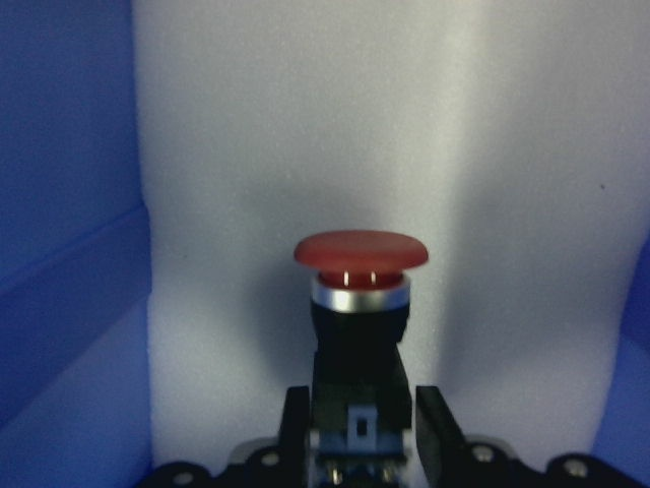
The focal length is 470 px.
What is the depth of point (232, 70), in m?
0.15
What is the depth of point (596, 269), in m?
0.17
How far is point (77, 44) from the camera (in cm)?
12.3
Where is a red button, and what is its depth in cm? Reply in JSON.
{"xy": [358, 259], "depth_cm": 14.1}
